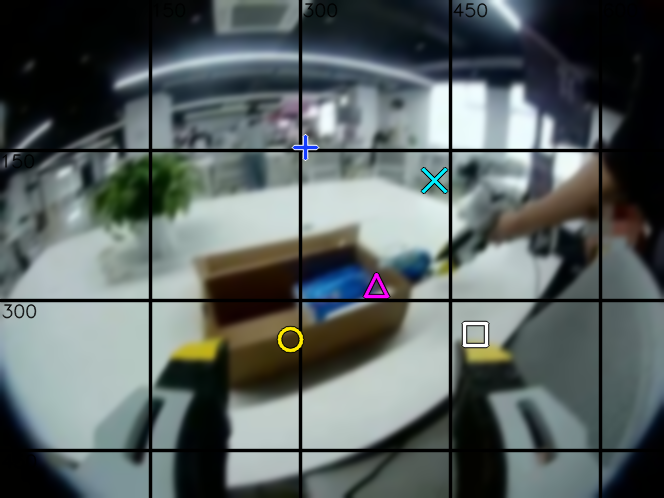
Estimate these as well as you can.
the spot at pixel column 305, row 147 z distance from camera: 288 centimeters
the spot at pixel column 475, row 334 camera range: 33 centimeters
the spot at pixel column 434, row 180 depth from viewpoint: 362 centimeters
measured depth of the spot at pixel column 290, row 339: 26 centimeters
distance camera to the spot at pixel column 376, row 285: 40 centimeters
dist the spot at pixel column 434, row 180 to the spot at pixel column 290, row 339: 402 centimeters
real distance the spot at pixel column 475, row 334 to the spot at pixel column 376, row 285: 21 centimeters
